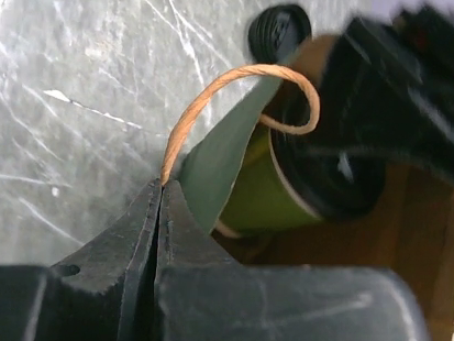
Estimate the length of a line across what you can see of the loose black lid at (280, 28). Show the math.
True size ≈ 9.8 cm
Edge pixels: (252, 57), (300, 9)
Size in the image = √((300 − 252)² + (57 − 9)²) = 68 px
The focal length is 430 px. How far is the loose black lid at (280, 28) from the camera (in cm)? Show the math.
Depth = focal length × true size / size in the image = 430 × 9.8 / 68 = 62.0 cm
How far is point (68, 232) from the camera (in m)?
0.392
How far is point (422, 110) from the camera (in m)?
0.166
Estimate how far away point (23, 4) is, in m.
0.384
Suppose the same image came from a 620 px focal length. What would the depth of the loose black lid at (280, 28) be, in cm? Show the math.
Depth = focal length × true size / size in the image = 620 × 9.8 / 68 = 89.4 cm
